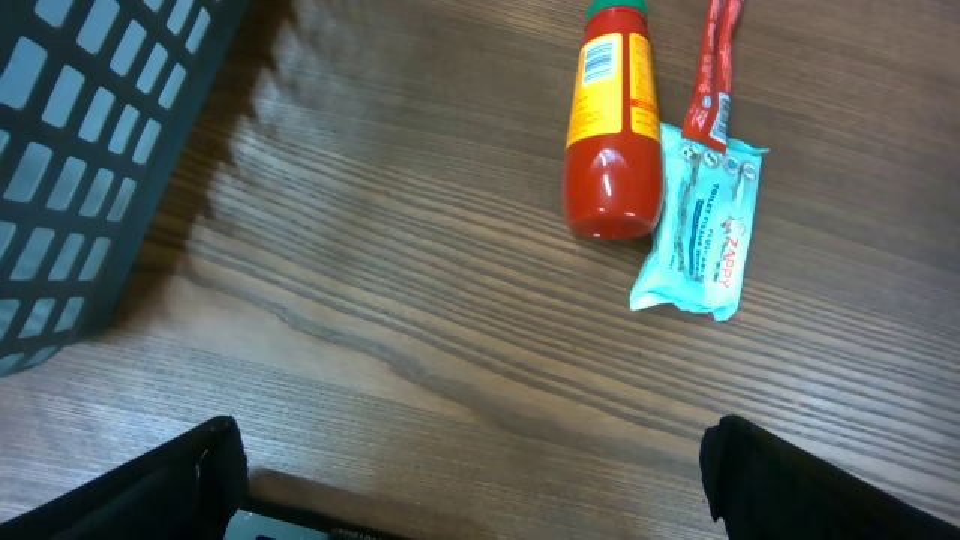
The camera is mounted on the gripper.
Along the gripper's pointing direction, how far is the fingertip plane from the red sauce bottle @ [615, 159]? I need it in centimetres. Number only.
21.1
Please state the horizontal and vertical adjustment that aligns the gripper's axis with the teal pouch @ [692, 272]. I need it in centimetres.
right by 13.5, down by 6.4
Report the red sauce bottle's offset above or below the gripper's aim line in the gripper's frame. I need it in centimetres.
up by 0.6
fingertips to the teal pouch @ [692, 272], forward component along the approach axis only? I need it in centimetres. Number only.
20.6
